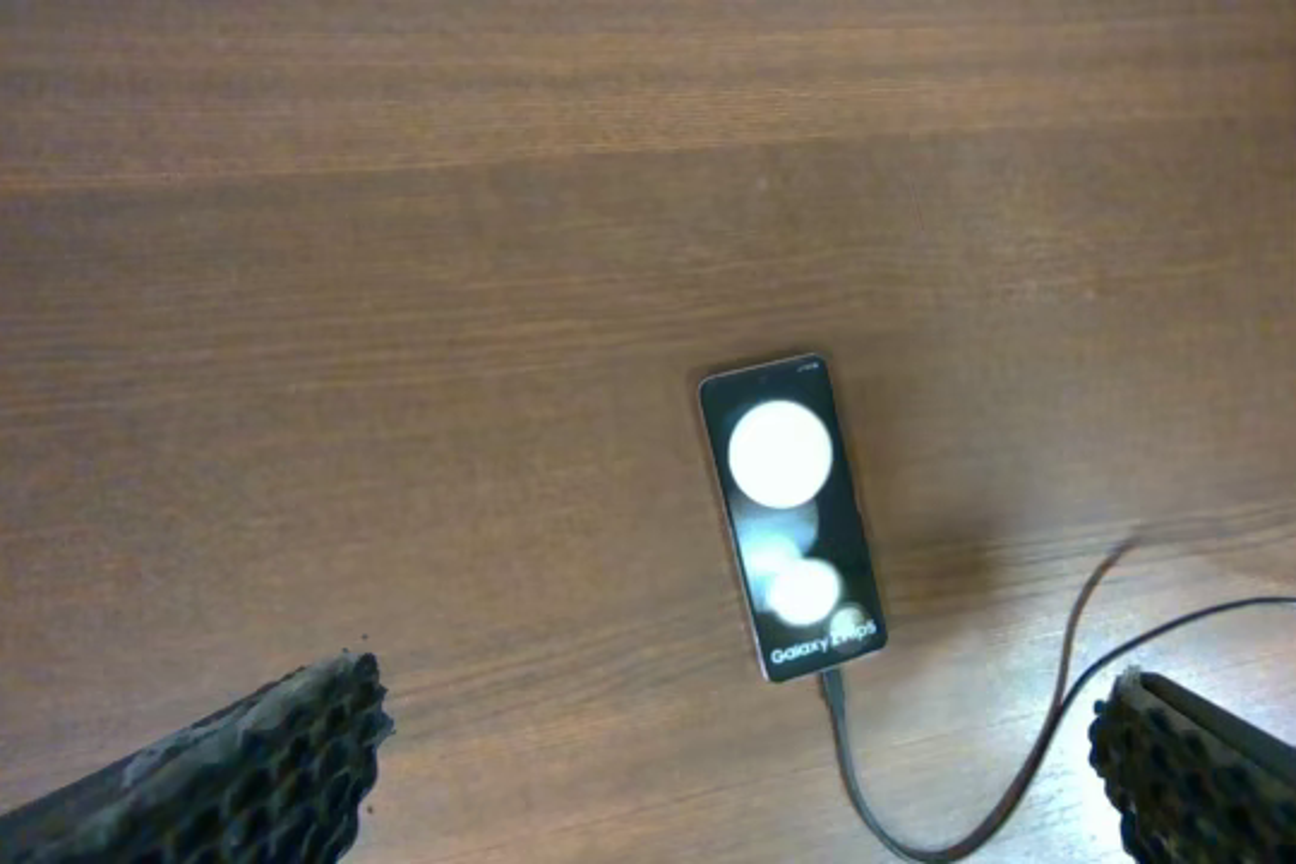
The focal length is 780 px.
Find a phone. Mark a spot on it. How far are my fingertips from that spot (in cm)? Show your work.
Where the fingertips would meet: at (750, 709), depth ≈ 9.5 cm
Phone: at (769, 404), depth ≈ 40.8 cm
Forward = object depth − fingertip depth = 40.8 − 9.5 = 31.3 cm
Right of the fingertips ≈ 0.7 cm
Down from the fingertips ≈ -4.9 cm
Distance = √(forward² + right² + down²) = √(31.3² + 0.7² + (-4.9)²) = 31.7 cm
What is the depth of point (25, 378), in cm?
33.8
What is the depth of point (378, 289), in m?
0.37
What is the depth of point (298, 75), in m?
0.36
